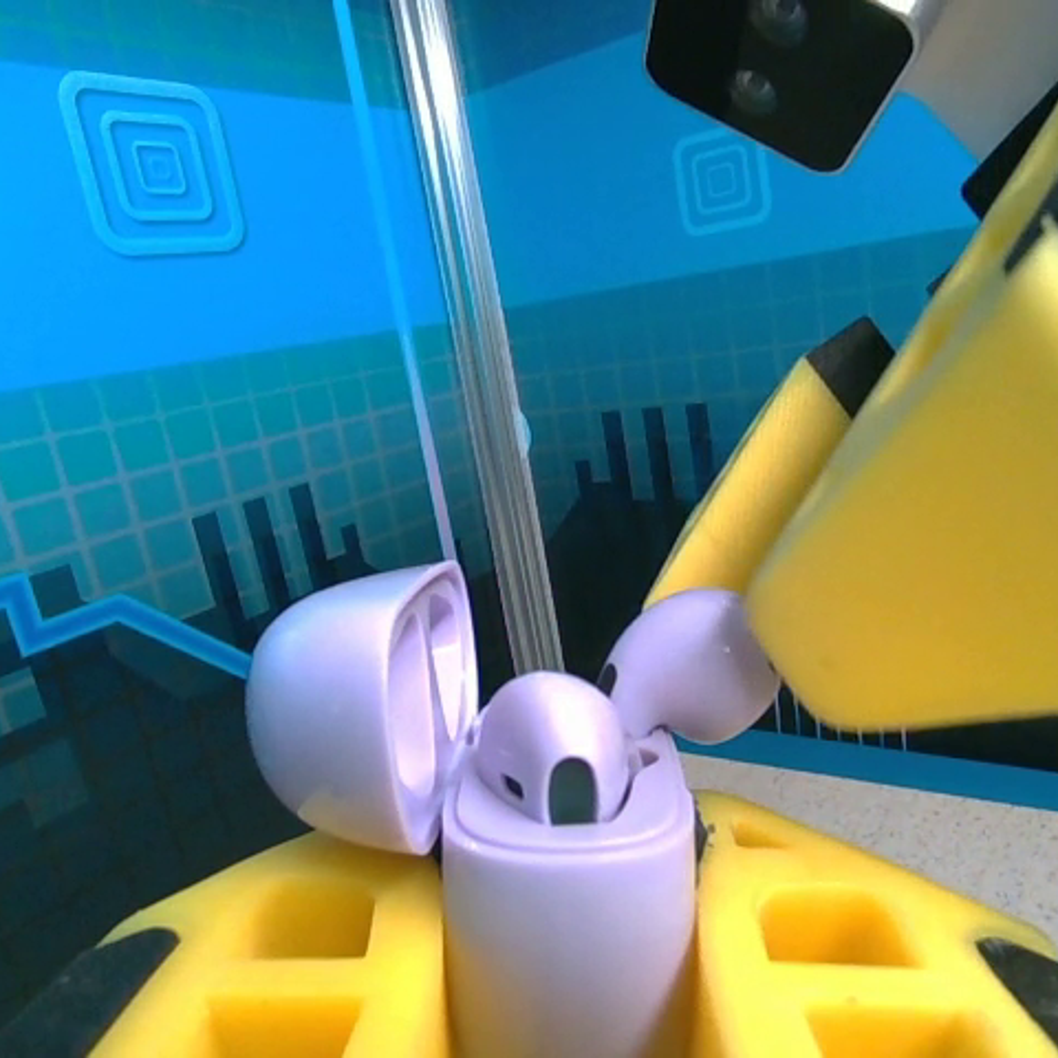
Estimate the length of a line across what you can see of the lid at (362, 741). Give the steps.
Actual span ≈ 2.2 cm
Edges: (362, 578), (362, 843)
Apparent span = 843 − 578 = 265 px
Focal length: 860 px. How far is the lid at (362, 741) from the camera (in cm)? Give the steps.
Depth = focal length × actual span ÷ apparent span = 860 × 2.2 ÷ 265 = 7.1 cm
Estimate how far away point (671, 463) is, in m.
0.768
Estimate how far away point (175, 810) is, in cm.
59.4
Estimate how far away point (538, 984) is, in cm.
6.1
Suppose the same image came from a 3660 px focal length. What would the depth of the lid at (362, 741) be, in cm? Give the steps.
Depth = focal length × actual span ÷ apparent span = 3660 × 2.2 ÷ 265 = 30.4 cm
